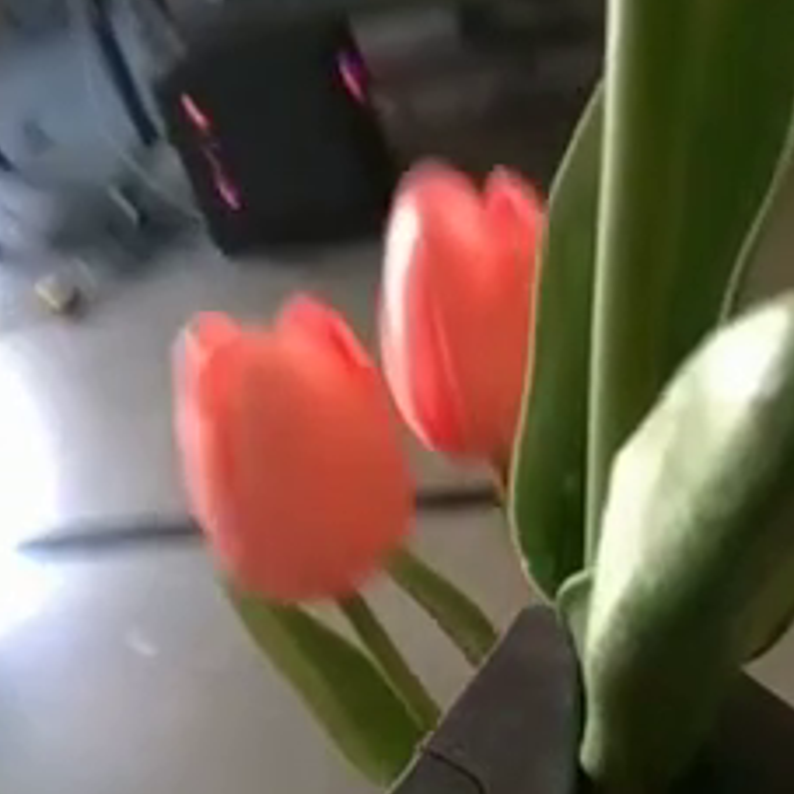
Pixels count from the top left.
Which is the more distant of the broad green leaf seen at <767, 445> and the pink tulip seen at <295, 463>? Of the broad green leaf seen at <767, 445> and the pink tulip seen at <295, 463>, the one with the larger depth is the pink tulip.
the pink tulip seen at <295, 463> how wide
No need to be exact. The width across the pink tulip seen at <295, 463> works out to 3 centimeters.
